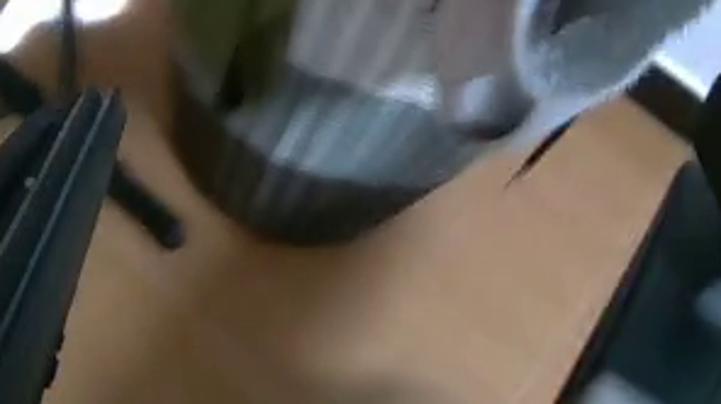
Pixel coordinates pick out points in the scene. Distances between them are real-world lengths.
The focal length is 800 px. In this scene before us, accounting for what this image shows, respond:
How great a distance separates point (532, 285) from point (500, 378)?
6.00 inches

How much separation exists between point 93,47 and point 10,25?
0.112 meters

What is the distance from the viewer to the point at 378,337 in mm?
1012

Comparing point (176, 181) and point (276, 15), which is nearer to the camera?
point (276, 15)

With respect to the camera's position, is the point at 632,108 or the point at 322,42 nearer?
the point at 322,42

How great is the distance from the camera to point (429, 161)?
89.0 centimetres

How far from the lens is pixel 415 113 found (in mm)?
813

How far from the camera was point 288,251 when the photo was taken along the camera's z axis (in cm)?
104.2

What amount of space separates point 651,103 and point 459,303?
22.92 inches

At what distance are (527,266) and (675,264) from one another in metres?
0.651

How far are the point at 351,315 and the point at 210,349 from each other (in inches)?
7.16

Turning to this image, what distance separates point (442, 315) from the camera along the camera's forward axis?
1055 millimetres

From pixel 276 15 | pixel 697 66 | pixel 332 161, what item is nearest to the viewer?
pixel 276 15

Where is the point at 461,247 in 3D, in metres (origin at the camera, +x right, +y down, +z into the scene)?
(0.139, 0.060, 1.122)

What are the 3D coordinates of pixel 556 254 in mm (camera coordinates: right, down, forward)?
(280, 73, 1163)

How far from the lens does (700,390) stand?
430 mm

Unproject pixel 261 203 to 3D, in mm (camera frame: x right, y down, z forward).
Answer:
(-121, 0, 977)

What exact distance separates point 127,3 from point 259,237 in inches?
17.23

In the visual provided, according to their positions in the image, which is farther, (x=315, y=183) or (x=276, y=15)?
(x=315, y=183)

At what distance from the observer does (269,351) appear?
964 mm

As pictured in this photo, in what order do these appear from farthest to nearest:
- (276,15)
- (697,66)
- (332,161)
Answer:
(697,66) → (332,161) → (276,15)

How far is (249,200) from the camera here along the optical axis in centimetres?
98.4

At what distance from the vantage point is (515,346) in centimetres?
106.3
